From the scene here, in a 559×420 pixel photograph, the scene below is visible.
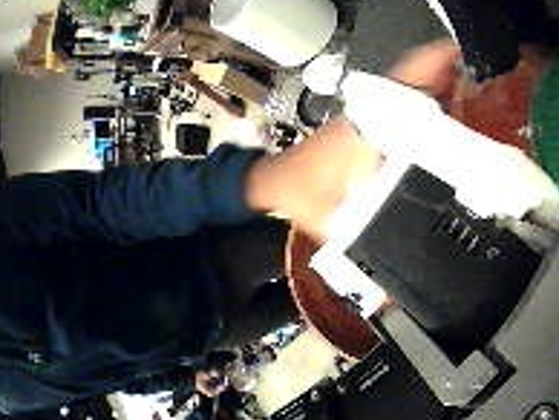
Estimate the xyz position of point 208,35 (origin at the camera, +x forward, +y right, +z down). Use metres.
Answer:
(0.750, -0.272, -0.734)

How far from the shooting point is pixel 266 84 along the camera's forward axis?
1.441 meters

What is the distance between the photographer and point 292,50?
0.639 metres

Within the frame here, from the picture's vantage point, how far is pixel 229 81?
1.237 m

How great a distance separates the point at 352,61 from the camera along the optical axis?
0.258 meters

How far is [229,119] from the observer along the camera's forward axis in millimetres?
2229

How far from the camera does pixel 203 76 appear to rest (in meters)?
1.415

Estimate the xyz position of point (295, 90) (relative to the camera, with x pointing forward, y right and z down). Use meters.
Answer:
(1.341, 0.112, -0.772)

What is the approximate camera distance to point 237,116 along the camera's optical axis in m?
1.989

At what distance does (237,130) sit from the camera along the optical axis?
212.6cm

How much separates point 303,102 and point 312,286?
1271mm

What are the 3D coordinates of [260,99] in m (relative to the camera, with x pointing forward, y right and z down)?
(1.445, -0.118, -0.770)

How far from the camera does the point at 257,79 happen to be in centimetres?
142.6
